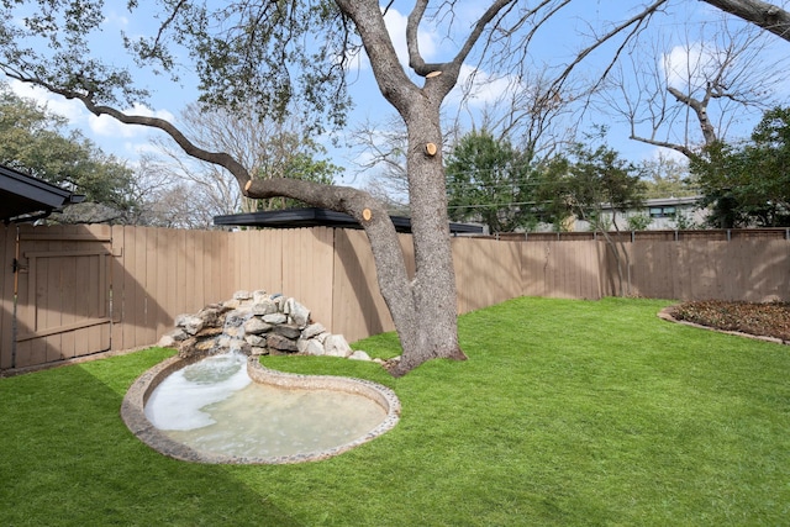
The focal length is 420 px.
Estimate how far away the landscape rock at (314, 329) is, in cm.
583.2
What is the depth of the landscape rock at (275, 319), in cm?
579.7
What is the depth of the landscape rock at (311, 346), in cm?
572.5
